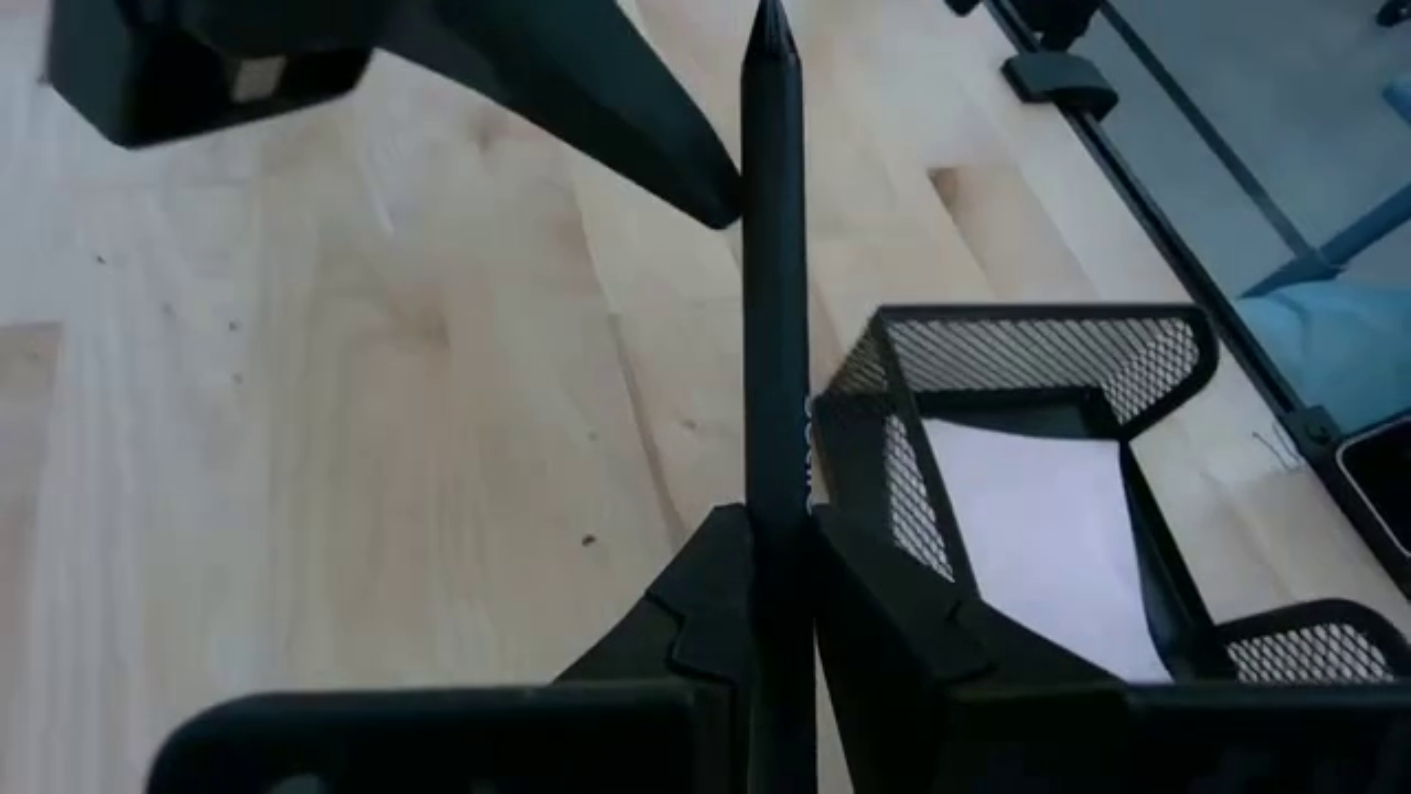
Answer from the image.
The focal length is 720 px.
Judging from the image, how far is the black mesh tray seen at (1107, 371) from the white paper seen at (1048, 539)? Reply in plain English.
Measured point to point, the black mesh tray seen at (1107, 371) and the white paper seen at (1048, 539) are 5.8 centimetres apart.
